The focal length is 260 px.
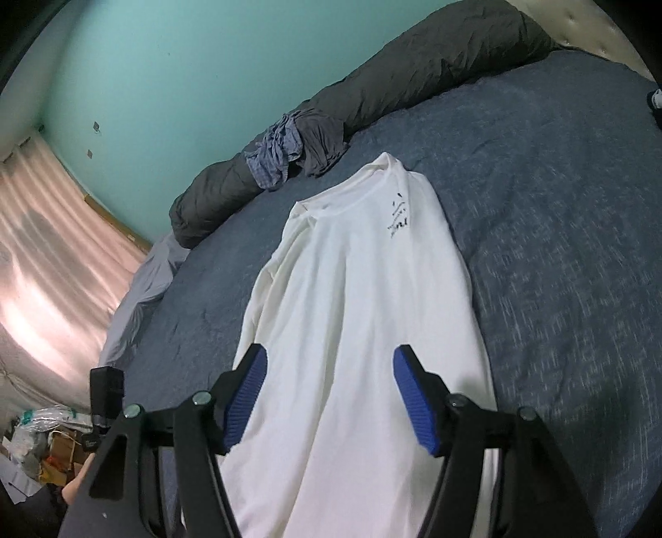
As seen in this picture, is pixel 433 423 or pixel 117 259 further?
pixel 117 259

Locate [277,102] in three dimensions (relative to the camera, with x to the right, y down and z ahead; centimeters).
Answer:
(-24.2, -81.6, 89.9)

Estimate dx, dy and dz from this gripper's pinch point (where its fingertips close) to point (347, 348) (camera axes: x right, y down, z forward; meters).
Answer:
(0.015, 0.026, 0.117)

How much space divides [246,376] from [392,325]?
0.526 ft

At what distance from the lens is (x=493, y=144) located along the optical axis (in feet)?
0.966

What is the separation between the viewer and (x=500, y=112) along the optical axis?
328mm

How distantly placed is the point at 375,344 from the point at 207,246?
1007 mm

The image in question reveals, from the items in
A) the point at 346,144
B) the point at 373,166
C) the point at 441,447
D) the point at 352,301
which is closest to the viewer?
the point at 441,447

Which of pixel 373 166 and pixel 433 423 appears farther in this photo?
pixel 373 166

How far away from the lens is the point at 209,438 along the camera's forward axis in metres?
0.063

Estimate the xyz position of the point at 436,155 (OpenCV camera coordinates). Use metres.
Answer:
(0.184, -0.226, 0.375)

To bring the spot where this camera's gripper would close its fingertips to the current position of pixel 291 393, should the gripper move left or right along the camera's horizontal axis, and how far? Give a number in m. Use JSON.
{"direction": "left", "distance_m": 0.044}

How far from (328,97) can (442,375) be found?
2.841 ft

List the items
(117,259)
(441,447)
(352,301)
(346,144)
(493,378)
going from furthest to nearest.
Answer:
(117,259) → (346,144) → (352,301) → (493,378) → (441,447)

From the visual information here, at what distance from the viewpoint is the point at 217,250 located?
863 millimetres

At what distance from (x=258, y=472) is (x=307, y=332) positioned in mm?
173

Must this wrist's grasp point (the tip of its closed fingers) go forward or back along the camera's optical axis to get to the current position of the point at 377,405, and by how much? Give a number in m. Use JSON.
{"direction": "forward", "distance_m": 0.058}

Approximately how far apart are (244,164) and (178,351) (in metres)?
0.720

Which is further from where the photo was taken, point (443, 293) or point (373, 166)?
point (373, 166)

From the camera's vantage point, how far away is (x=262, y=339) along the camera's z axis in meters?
0.336

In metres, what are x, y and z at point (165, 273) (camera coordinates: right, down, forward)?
(-0.863, -0.062, 1.122)

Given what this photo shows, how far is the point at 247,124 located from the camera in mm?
989

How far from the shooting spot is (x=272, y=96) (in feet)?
2.881

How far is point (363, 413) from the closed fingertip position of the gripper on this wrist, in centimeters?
9.6

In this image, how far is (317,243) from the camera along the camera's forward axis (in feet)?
1.350

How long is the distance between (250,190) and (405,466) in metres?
0.969

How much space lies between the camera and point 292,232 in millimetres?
451
